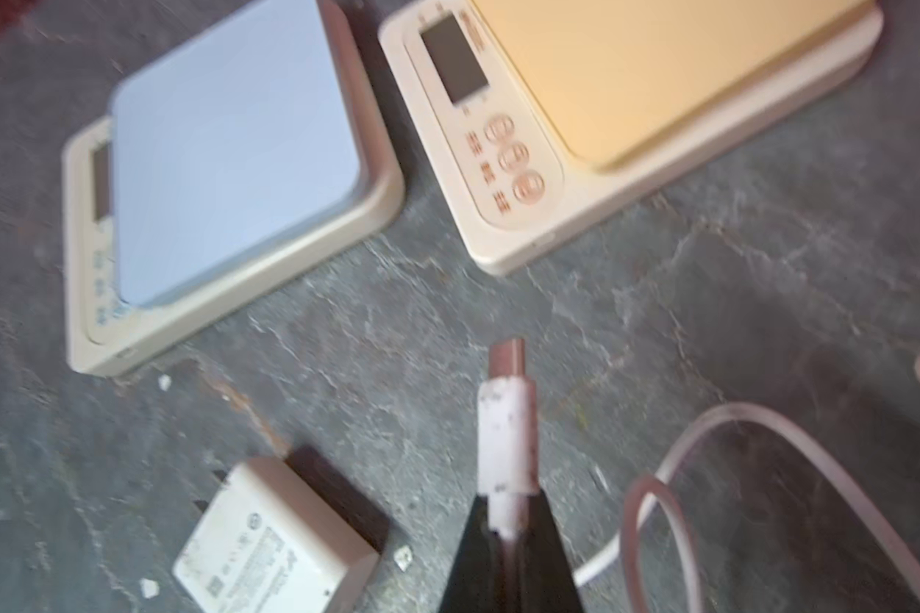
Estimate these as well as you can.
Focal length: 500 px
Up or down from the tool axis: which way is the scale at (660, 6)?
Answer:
up
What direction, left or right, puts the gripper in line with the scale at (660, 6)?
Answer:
right
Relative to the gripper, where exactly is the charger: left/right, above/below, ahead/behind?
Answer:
left by 0.08 meters, then down by 0.08 meters, then forward by 0.04 meters
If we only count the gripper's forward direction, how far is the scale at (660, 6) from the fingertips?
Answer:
0.14 meters
